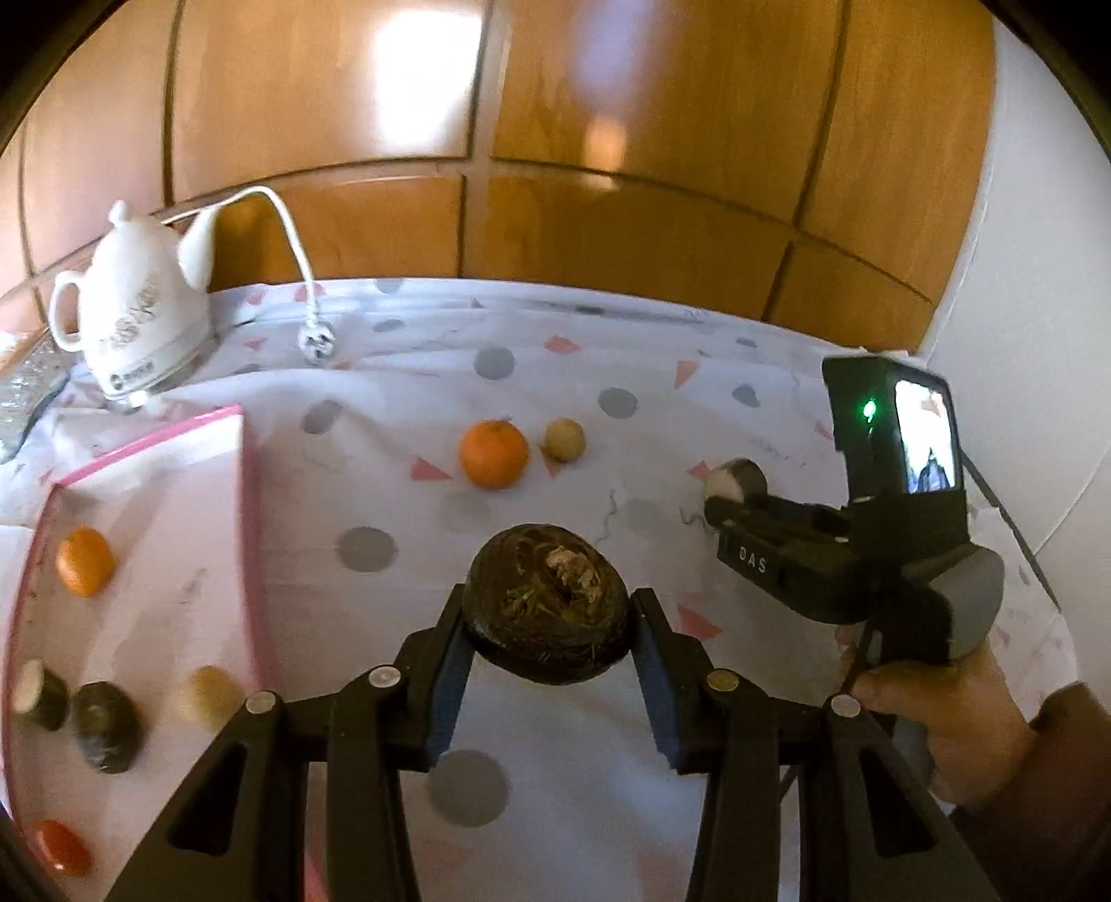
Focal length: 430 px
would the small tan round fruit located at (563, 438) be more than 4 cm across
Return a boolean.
false
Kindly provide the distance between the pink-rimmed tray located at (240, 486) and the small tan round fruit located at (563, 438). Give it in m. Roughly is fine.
about 0.19 m
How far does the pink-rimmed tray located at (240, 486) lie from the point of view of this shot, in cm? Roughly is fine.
about 18 cm
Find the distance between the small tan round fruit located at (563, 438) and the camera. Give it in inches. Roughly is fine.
about 10 in
